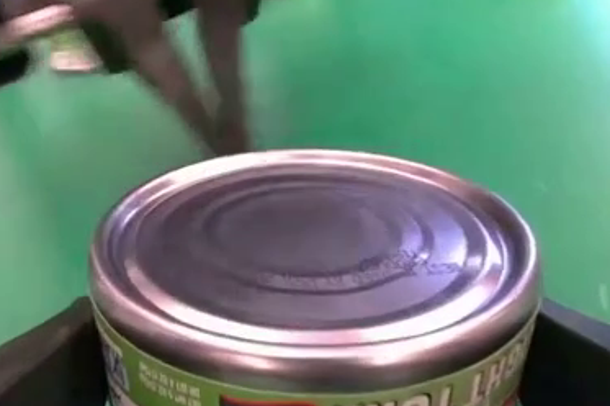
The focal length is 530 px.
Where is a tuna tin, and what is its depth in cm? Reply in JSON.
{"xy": [314, 315], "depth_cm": 7.7}
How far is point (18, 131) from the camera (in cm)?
30.9
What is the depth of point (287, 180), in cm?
10.9
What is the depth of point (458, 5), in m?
0.323
